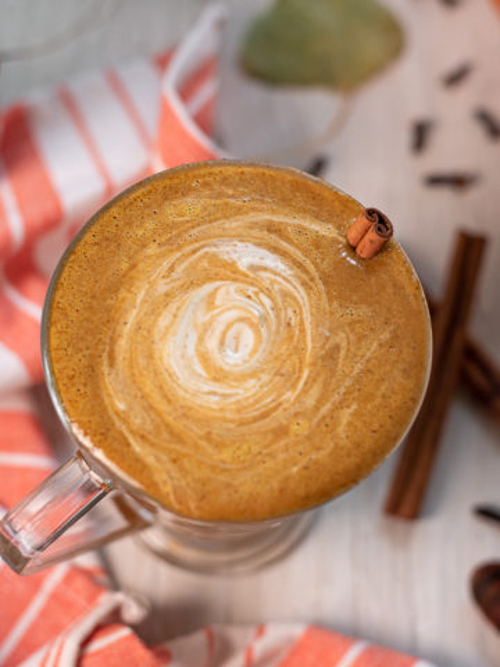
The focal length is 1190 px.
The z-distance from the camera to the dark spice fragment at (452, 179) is 36.7 centimeters.
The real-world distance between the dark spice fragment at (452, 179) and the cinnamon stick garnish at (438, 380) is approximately 7.0 centimeters.
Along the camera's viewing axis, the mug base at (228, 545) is 32.9 centimeters out.
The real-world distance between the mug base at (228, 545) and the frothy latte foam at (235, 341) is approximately 8.7 centimeters.
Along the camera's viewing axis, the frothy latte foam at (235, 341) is 26.4 centimeters out.
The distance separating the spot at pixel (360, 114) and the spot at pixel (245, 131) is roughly 3.7 centimeters.
